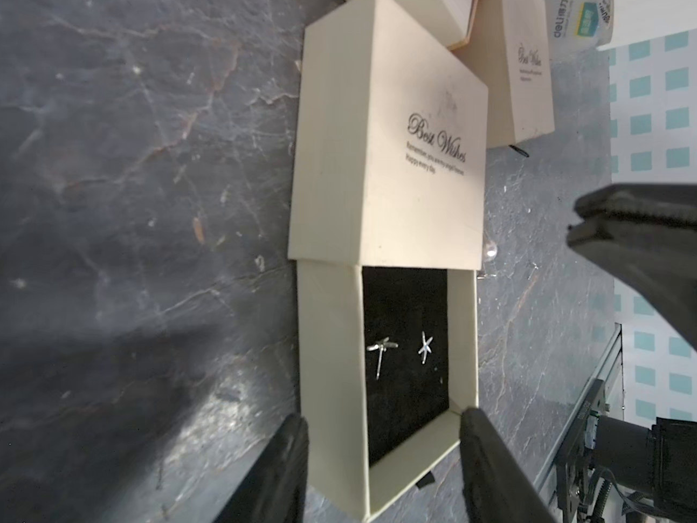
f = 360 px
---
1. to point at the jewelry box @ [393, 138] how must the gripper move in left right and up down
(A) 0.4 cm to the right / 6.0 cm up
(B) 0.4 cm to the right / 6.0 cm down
(A)
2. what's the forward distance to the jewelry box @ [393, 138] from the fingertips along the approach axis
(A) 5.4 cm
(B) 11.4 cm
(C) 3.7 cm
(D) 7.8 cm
(A)
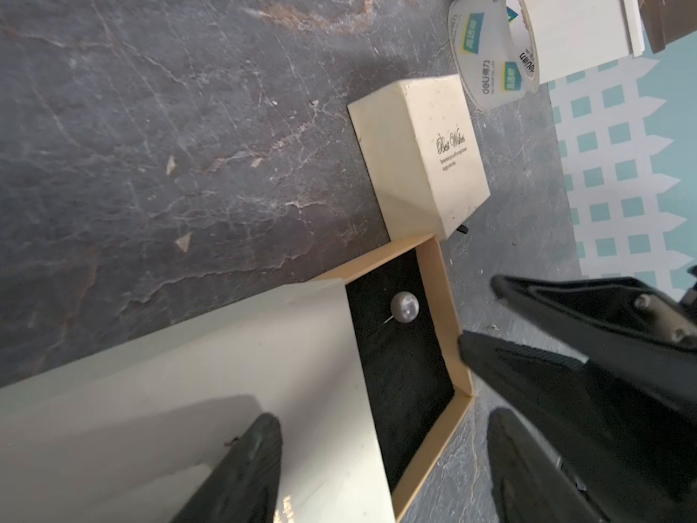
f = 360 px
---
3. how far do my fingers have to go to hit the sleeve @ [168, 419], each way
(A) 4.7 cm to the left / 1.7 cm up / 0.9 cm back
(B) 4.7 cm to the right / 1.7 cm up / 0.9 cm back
(A)
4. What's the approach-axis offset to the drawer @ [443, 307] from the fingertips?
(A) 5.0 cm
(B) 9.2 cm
(B)
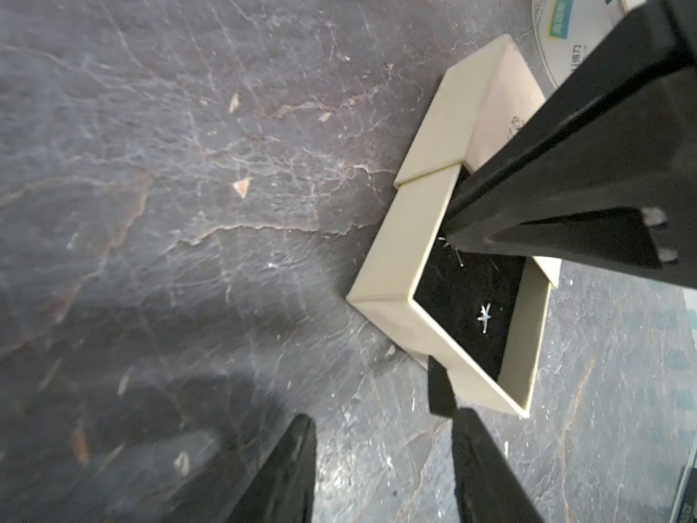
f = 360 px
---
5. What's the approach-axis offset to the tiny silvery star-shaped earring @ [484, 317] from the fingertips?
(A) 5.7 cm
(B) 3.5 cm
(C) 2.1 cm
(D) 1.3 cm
(A)
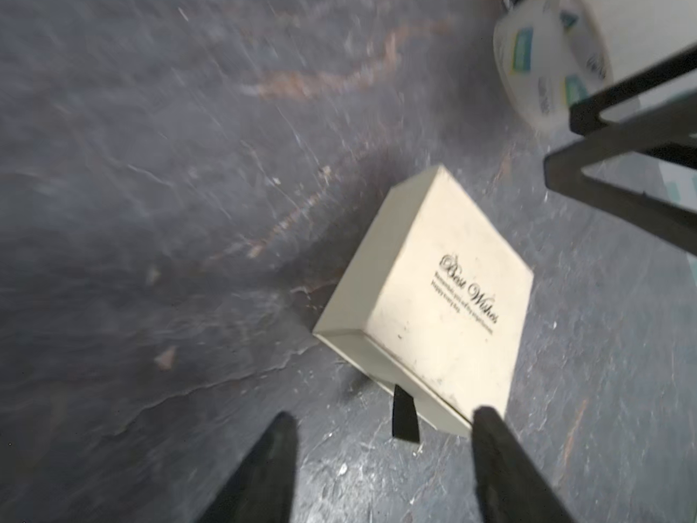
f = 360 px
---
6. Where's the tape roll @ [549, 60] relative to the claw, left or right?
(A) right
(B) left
(A)
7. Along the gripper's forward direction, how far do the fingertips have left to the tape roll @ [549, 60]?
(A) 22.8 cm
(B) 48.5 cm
(A)
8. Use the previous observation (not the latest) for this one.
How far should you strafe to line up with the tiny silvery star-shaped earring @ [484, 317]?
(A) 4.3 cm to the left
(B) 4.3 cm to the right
(B)
